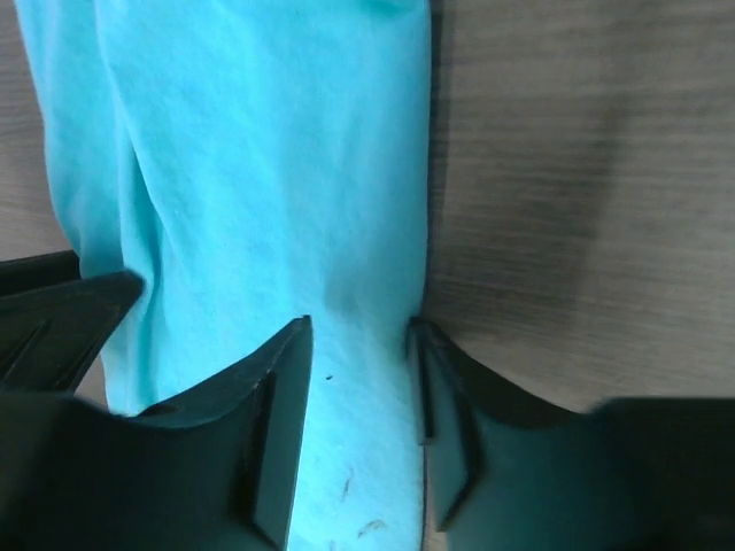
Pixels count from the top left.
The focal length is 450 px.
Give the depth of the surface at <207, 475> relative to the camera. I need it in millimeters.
Estimated at 58 millimeters.
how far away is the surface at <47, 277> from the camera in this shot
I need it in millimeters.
Looks like 204 millimeters.
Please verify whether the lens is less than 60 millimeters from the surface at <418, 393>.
nope
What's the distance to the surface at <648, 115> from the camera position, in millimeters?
Maybe 102 millimeters.
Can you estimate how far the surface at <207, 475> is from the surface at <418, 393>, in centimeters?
roughly 7.7 centimeters
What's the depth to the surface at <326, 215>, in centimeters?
That's 14.6 centimeters.
